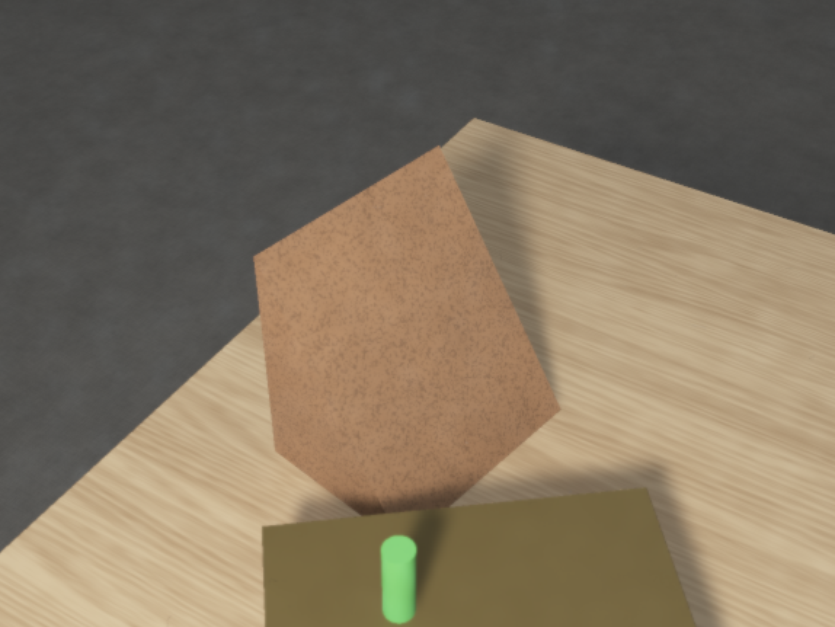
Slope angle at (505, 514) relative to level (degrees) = 0
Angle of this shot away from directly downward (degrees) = 49
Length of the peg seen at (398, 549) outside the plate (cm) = 2.8
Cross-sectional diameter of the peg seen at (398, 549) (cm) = 1.0
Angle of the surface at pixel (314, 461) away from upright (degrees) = 0
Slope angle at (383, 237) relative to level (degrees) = 55
